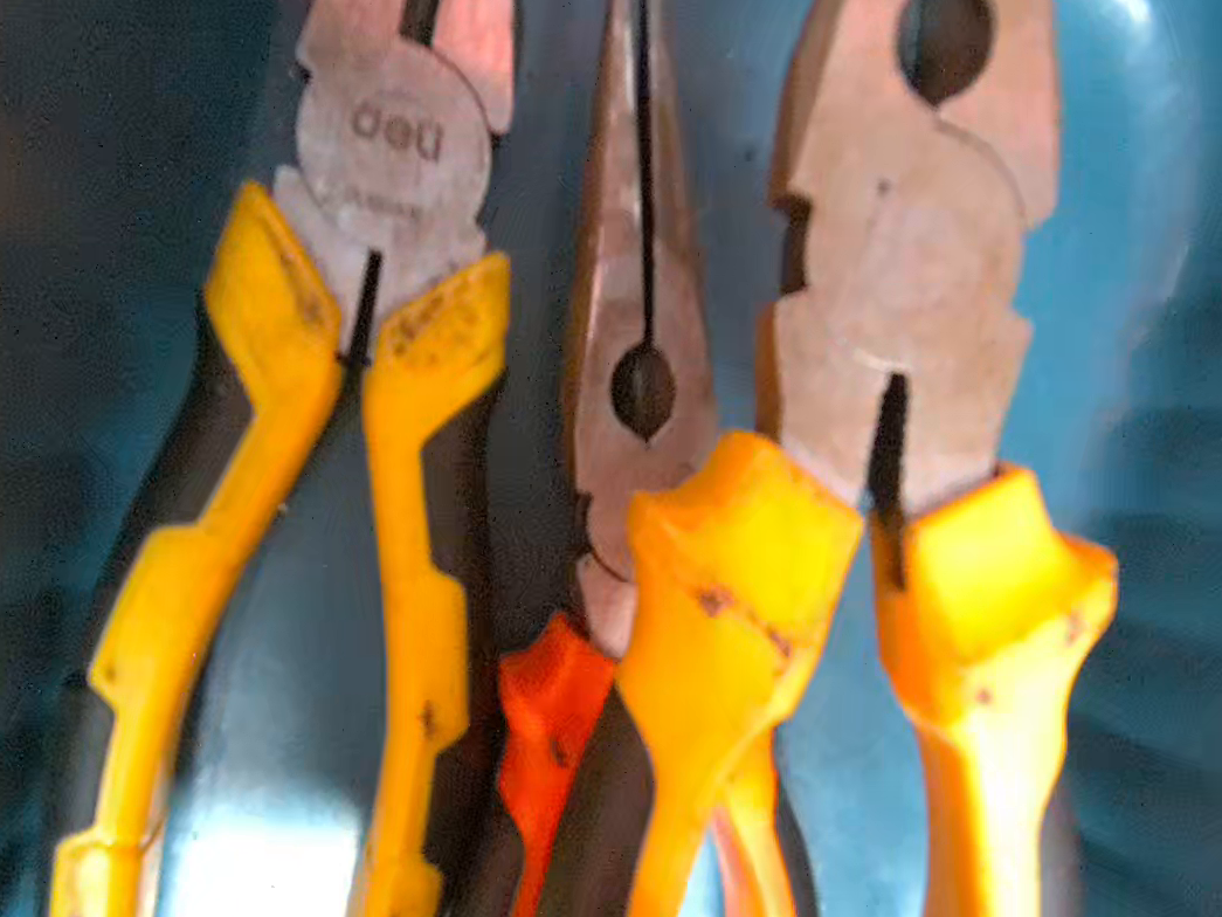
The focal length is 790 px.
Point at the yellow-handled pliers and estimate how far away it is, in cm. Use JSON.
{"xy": [912, 180], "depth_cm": 7.3}
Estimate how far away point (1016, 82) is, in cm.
7.4
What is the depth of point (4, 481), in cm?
7.8
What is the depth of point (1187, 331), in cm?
11.8
